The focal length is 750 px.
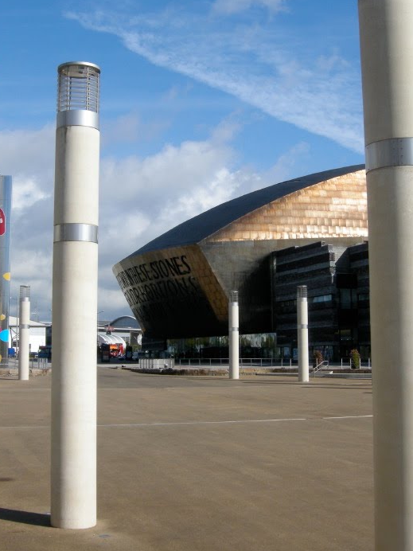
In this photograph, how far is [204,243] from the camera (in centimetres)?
7796

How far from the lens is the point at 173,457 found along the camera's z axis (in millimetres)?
13891

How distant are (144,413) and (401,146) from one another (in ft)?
57.6

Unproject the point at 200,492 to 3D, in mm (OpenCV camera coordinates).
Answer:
(-93, 3102, 10849)

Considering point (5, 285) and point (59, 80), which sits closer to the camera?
point (59, 80)

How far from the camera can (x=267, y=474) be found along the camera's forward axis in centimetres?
1223

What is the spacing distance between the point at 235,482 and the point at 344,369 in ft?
168

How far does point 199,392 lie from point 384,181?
2692 cm

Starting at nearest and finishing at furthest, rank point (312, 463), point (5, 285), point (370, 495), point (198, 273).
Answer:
point (370, 495)
point (312, 463)
point (5, 285)
point (198, 273)

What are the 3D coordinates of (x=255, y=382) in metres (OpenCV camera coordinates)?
(2.80, 6.08, 43.03)

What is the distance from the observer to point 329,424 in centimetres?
1955

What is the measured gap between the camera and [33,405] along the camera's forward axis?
81.3 ft

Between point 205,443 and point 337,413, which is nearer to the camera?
point 205,443

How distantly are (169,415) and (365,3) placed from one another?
17.1 meters

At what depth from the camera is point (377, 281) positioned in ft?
19.2

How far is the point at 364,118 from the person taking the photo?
20.0ft

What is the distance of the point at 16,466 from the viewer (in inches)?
505

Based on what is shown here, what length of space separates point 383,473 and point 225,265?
7379 cm

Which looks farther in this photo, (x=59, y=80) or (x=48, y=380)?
(x=48, y=380)

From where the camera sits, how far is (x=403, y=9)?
19.6 feet

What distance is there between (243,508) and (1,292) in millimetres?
56796

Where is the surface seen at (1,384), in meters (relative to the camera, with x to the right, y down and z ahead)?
(-10.69, 5.65, 39.02)

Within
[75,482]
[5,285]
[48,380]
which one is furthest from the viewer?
[5,285]
